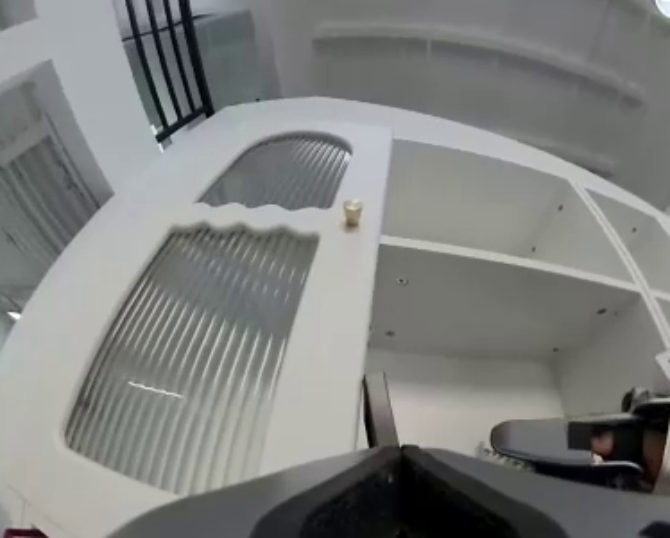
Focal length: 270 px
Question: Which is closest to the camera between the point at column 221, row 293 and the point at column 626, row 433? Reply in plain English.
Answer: That would be the point at column 626, row 433.

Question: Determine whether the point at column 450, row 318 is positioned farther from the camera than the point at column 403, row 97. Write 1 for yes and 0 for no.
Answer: 0

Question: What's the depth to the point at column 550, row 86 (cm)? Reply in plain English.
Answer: The point at column 550, row 86 sits about 280.5 cm away.

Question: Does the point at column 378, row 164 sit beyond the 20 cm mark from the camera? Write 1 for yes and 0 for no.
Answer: 1

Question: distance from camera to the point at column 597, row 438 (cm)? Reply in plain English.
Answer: The camera is 9.4 cm from the point at column 597, row 438.

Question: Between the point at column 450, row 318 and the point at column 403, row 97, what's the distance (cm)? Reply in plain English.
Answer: Approximately 368.3 cm.

